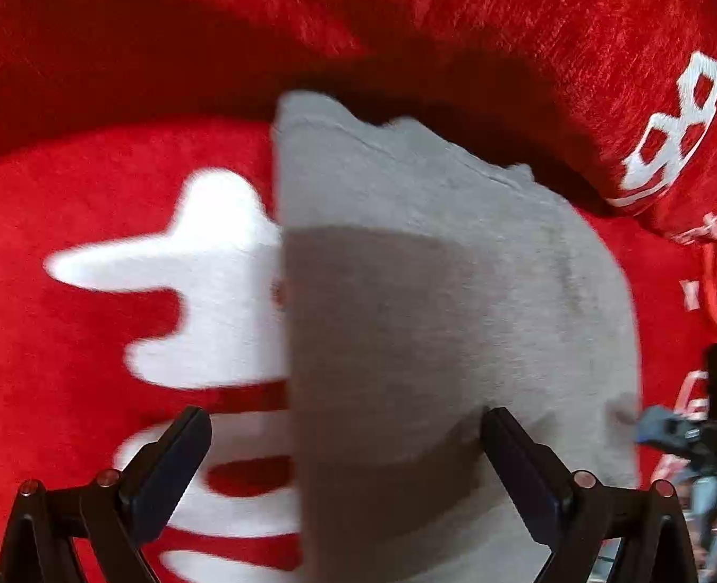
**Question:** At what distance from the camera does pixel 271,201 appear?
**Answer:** 142 millimetres.

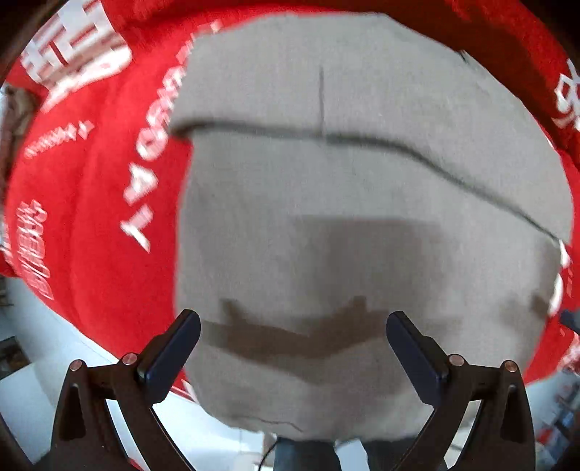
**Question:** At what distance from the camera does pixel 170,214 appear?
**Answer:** 169 millimetres.

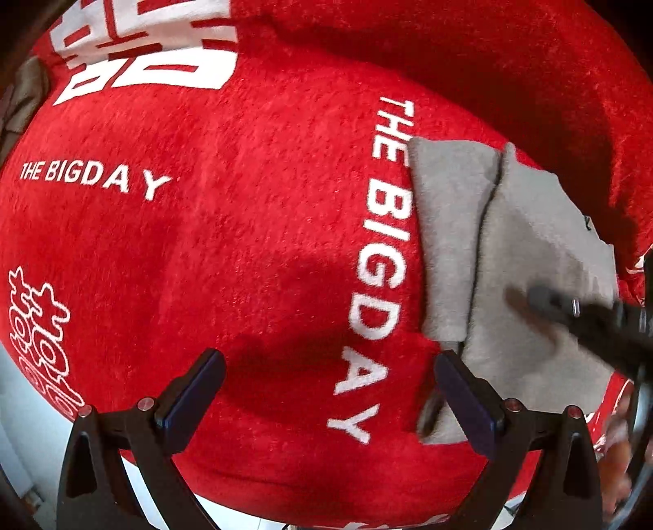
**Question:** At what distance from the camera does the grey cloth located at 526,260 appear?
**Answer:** 161 millimetres.

